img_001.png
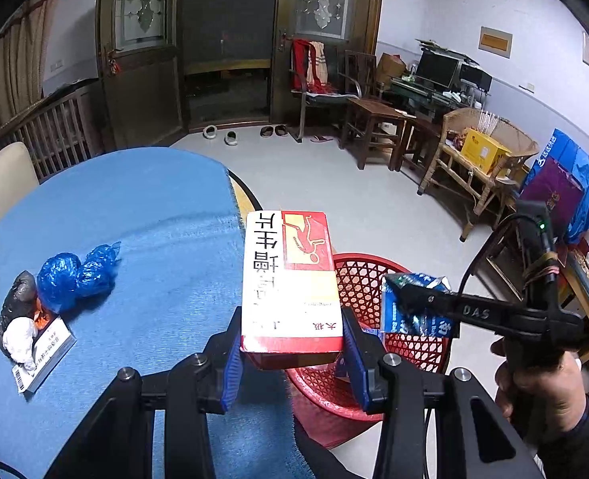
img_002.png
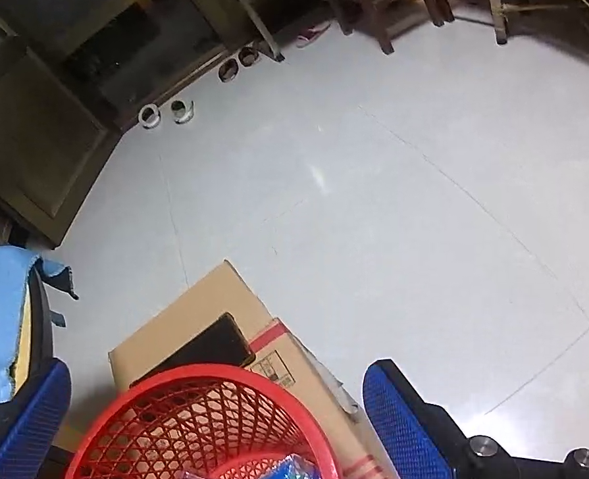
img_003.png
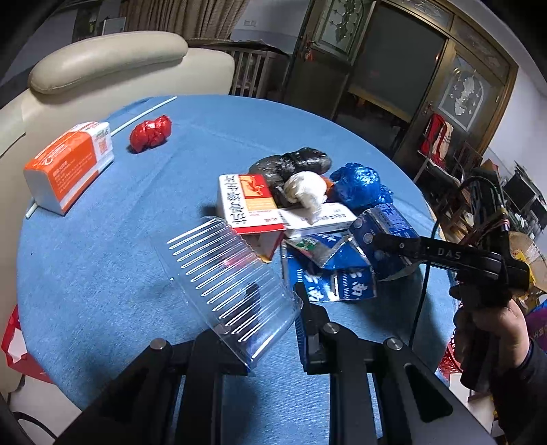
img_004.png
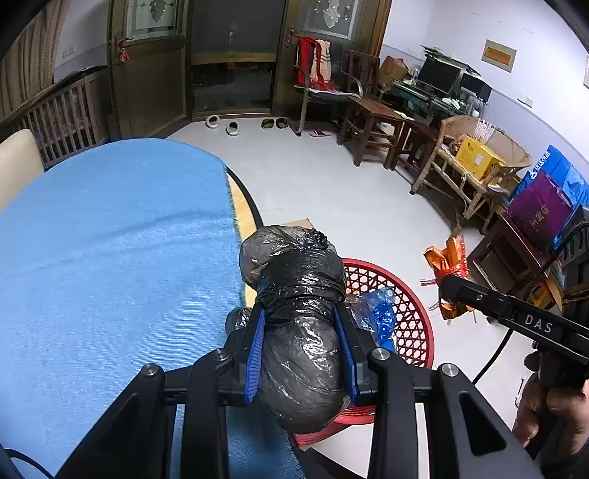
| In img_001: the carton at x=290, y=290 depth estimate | 0.11 metres. |
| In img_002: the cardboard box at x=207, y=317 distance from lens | 0.50 metres. |
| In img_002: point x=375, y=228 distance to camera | 1.08 metres. |
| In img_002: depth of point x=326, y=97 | 1.58 metres. |
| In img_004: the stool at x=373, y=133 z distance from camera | 1.62 metres. |
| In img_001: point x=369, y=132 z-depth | 1.64 metres. |
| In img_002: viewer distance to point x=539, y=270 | 0.79 metres. |
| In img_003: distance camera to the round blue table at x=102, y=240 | 0.17 metres. |
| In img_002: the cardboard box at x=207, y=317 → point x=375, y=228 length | 0.68 metres. |
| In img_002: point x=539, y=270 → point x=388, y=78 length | 0.98 metres. |
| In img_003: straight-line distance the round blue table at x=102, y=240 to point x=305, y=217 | 0.22 metres. |
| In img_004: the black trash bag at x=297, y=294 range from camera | 0.10 metres. |
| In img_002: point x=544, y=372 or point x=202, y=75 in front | Point x=544, y=372. |
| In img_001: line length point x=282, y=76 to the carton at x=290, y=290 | 2.66 metres. |
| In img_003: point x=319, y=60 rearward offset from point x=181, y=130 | 1.04 metres. |
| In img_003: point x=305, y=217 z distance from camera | 0.23 metres. |
